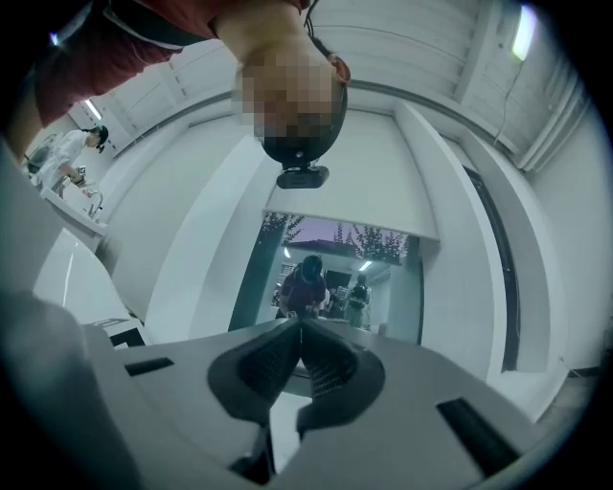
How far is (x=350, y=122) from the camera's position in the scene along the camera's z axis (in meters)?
0.915

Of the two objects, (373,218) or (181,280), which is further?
(373,218)

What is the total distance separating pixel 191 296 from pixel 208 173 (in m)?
0.811

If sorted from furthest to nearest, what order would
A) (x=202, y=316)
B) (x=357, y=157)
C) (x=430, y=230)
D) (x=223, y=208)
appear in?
(x=357, y=157)
(x=430, y=230)
(x=223, y=208)
(x=202, y=316)

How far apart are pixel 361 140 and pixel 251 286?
3.841 ft

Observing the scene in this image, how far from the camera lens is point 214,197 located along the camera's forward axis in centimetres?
44.6

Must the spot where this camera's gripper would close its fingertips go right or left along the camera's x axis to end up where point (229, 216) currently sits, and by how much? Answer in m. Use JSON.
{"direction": "left", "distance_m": 0.217}

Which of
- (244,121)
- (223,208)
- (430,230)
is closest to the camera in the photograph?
(223,208)

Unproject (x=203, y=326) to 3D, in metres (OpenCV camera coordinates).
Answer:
(-0.286, 0.226, 0.339)

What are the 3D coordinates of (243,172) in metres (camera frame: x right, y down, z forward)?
(-0.221, -0.288, 0.483)

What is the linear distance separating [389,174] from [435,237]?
1.293ft

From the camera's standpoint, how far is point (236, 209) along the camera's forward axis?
0.424 m

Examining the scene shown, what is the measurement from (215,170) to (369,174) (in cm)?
90.9

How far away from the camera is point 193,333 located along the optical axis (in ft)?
0.983

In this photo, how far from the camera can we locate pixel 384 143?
776 millimetres

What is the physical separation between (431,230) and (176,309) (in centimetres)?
96.6

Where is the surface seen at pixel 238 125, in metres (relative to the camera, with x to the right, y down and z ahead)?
(-0.598, -1.163, 1.045)

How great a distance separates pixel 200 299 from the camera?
1.073 ft

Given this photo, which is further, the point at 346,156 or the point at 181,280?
the point at 346,156

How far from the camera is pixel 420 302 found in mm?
561

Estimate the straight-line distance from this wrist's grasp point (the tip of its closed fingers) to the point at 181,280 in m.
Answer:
0.413

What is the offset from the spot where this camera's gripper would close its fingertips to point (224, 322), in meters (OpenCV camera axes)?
(-0.271, 0.208, 0.339)

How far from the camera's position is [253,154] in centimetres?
52.9

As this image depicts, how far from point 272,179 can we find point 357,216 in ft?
1.382

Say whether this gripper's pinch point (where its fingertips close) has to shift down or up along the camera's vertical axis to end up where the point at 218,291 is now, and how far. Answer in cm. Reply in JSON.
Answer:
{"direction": "down", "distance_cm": 8.0}

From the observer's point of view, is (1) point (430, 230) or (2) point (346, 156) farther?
(2) point (346, 156)

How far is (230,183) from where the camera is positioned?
468 mm
